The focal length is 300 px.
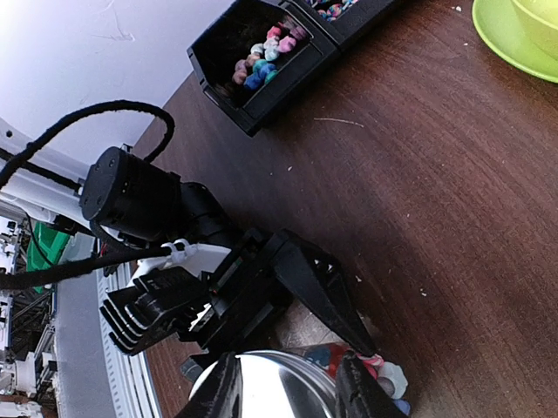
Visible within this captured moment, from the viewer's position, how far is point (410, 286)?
17.6 cm

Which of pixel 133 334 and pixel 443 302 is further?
pixel 443 302

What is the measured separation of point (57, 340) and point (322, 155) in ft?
2.763

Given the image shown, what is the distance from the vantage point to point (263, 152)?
0.987 ft

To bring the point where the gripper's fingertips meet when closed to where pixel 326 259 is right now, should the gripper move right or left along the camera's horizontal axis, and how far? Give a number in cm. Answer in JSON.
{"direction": "right", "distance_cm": 2.6}

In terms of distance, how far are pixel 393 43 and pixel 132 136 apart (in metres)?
0.584

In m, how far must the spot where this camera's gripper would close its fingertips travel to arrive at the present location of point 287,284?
0.070

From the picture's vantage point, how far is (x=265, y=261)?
0.169m

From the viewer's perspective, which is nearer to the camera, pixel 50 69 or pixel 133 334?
pixel 133 334

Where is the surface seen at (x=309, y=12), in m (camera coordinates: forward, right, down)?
(0.232, 0.025, -0.180)

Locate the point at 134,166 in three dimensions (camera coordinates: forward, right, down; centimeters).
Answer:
(18.3, -10.1, -2.7)

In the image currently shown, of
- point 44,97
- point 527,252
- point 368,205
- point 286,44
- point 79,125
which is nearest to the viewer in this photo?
point 527,252

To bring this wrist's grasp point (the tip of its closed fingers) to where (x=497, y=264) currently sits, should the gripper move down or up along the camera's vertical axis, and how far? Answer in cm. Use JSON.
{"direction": "up", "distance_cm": 2.0}

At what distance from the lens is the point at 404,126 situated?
0.703 feet

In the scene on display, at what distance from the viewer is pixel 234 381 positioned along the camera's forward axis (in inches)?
3.28

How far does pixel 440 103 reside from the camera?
0.200m

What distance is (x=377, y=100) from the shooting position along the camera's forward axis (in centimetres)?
23.7

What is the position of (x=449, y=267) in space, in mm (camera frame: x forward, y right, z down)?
(164, 105, 38)

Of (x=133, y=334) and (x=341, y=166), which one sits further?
(x=341, y=166)

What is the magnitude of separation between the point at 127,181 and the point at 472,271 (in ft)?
0.745

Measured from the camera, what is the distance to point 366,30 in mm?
239

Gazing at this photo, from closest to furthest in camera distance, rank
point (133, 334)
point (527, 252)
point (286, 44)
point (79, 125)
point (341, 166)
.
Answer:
point (133, 334)
point (527, 252)
point (341, 166)
point (286, 44)
point (79, 125)

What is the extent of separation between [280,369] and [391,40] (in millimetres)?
292

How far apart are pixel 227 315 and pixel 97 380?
42.5 centimetres

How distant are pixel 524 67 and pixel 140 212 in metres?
0.290

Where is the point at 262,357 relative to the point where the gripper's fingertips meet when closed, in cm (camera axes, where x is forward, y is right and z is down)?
(1.4, -1.0, 0.5)

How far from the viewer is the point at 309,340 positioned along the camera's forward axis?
0.204 meters
